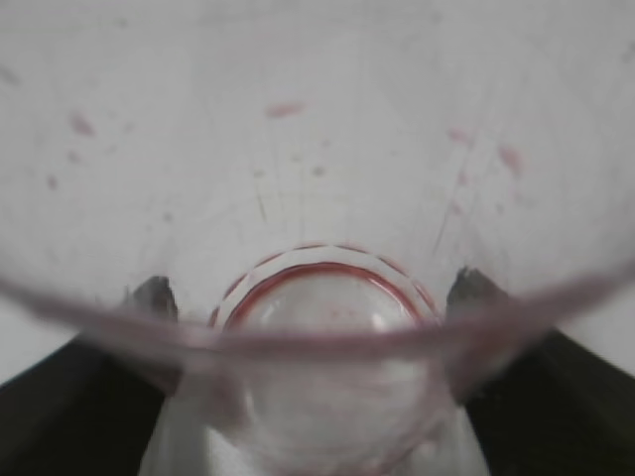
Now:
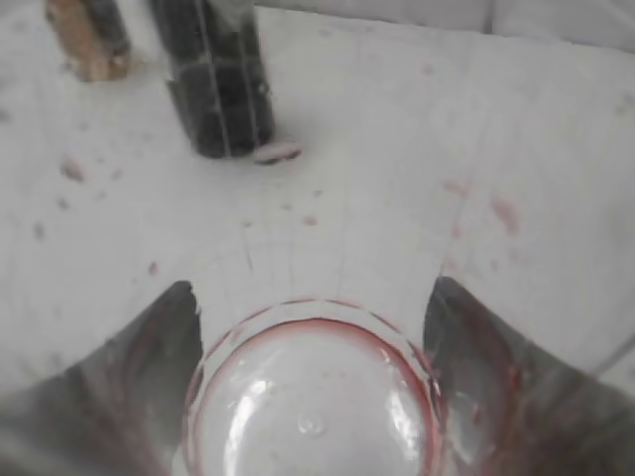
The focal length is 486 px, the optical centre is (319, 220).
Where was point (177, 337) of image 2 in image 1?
on the gripper
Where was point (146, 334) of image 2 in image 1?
on the gripper
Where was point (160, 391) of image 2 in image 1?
on the gripper
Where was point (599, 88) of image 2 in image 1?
out of view
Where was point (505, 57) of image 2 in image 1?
out of view
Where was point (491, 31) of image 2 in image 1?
out of view
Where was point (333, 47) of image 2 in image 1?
out of view
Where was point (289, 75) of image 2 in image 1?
out of view
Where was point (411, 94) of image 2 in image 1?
out of view
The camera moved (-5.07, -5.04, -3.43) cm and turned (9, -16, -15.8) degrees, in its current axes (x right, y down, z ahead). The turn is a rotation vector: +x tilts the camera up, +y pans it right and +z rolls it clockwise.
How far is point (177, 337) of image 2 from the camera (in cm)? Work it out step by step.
Match in image 1: it moves with the camera, so can't triangulate
Depth ≈ 10.2 cm
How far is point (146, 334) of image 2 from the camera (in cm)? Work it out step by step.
Match in image 1: it moves with the camera, so can't triangulate
Depth ≈ 9.1 cm
